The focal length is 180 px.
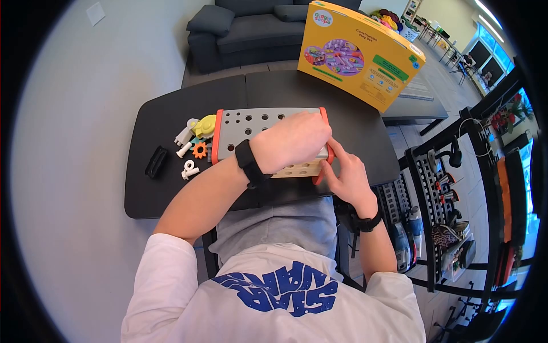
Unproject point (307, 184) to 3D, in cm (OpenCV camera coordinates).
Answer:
(8.4, 3.0, 48.8)

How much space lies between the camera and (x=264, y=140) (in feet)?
0.75

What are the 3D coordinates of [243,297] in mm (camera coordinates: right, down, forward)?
(-50, 183, 210)

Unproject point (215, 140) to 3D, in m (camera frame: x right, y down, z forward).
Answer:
(-0.124, -0.067, 0.332)

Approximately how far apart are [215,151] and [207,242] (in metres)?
0.42

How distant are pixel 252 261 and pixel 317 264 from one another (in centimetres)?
16.8

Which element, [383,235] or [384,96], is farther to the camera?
[384,96]

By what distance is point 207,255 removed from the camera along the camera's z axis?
57.9cm

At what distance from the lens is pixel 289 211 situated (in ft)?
1.62

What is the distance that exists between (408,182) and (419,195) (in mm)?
512

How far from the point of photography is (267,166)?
0.23 metres

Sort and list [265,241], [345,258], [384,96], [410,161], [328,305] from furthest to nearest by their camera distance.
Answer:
[410,161] → [345,258] → [384,96] → [265,241] → [328,305]

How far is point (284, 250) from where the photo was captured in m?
0.39

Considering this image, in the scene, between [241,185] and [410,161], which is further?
[410,161]

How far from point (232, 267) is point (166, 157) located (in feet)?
1.24

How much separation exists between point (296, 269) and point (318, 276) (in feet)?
0.16

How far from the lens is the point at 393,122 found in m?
1.10

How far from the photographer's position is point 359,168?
1.035ft

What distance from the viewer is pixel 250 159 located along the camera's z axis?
0.22 metres

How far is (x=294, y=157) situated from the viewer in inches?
9.31

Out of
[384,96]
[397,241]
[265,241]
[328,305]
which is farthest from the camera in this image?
[397,241]

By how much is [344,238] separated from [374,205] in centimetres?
34.3

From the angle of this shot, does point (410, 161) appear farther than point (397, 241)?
No
